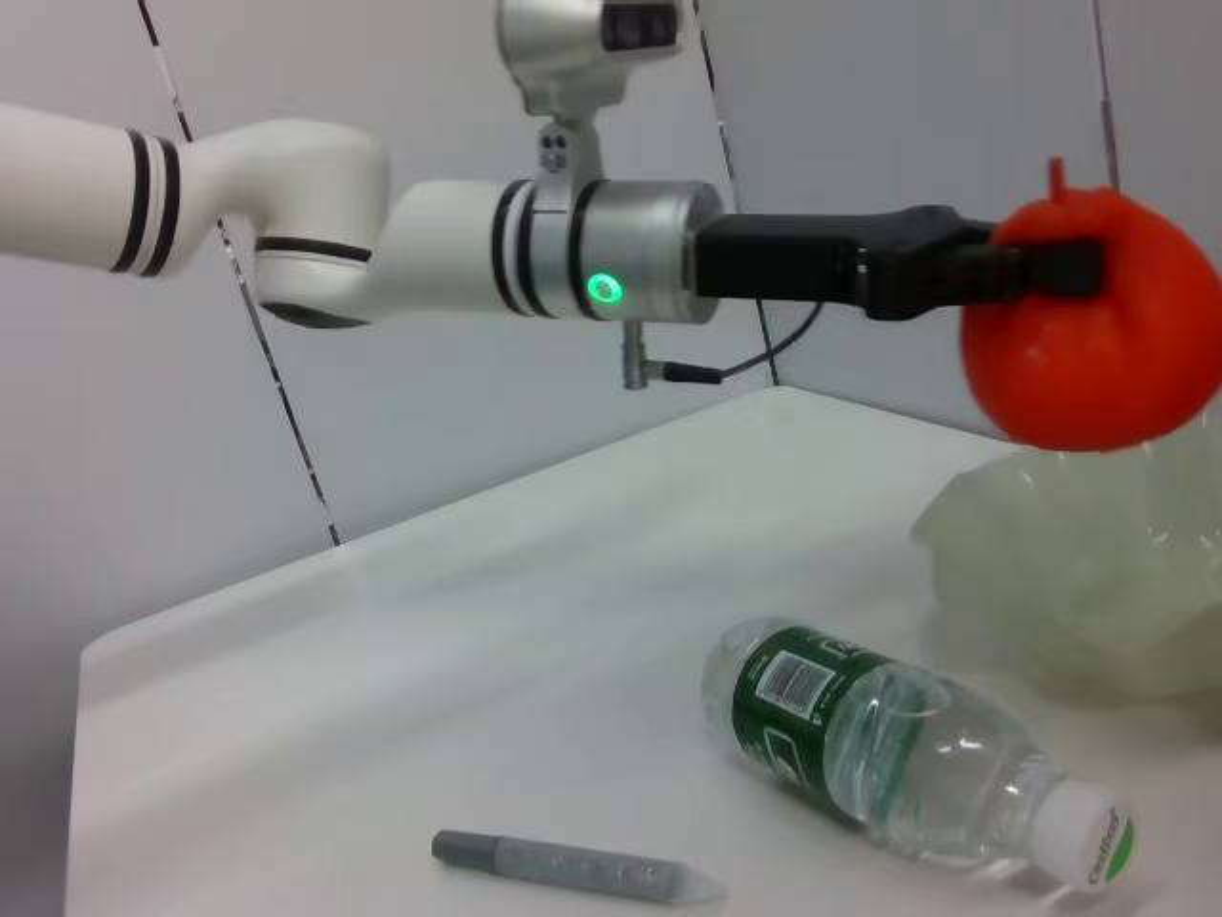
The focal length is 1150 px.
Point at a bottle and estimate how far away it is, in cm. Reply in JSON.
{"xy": [905, 755], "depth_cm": 39.8}
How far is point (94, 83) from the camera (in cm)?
79.5
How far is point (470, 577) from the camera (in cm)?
77.6
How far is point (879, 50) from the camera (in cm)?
75.4
